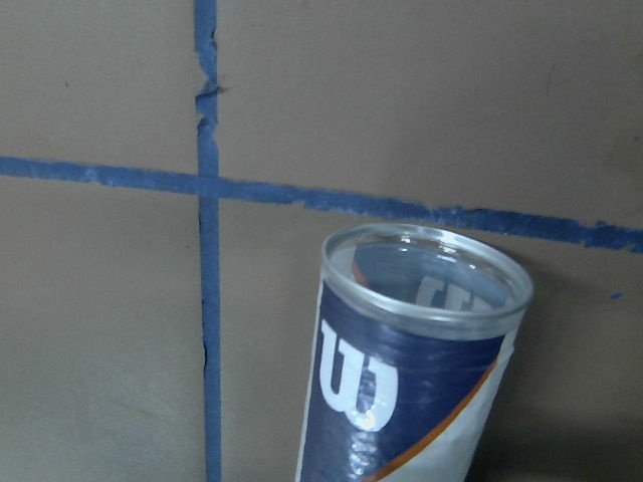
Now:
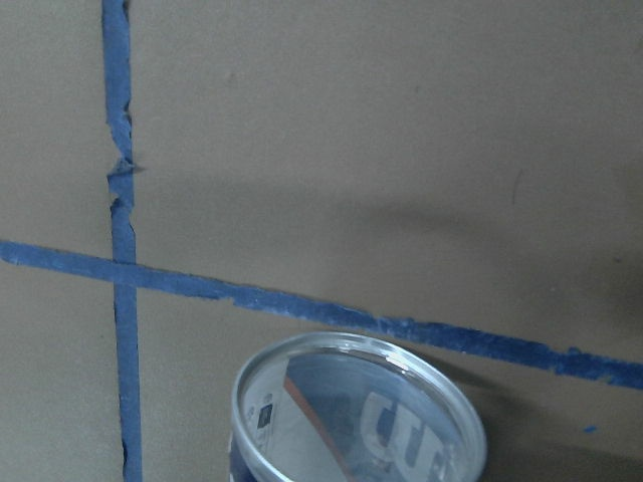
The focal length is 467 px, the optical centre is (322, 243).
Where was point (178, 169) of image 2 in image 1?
[256, 87]
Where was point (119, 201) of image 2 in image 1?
[204, 120]
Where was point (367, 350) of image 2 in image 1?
[422, 237]
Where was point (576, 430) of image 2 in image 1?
[604, 297]
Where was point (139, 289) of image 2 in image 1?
[220, 200]
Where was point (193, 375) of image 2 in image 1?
[268, 275]
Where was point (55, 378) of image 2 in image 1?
[144, 288]
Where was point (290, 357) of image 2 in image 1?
[357, 245]
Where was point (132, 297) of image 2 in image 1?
[214, 208]
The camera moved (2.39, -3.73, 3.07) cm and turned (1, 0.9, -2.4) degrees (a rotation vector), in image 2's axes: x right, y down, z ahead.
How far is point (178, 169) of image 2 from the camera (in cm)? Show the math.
Same point in image 1: (256, 87)
Lens distortion: small
With the camera's turn undone = (256, 87) rotated by (-1, -0.9, 2.4) degrees = (255, 93)
Shift in x = 255 - 178 = 77 px
Pixels from centre = 255 - 322 = -67 px
Depth = (focal length × move right - pixels from centre × move ahead) / shift = (467 × 2.39 - (-67) × 3.07) / 77 = (1116.13 - (-205.69)) / 77 = 1321.82 / 77 = 17.2 cm
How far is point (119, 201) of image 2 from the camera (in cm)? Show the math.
Same point in image 1: (204, 120)
Lens distortion: small
With the camera's turn undone = (204, 120) rotated by (-1, -0.9, 2.4) degrees = (202, 123)
Shift in x = 202 - 119 = 83 px
Pixels from centre = 202 - 322 = -120 px
Depth = (focal length × move right - pixels from centre × move ahead) / shift = (467 × 2.39 - (-120) × 3.07) / 83 = (1116.13 - (-368.4)) / 83 = 1484.53 / 83 = 17.9 cm
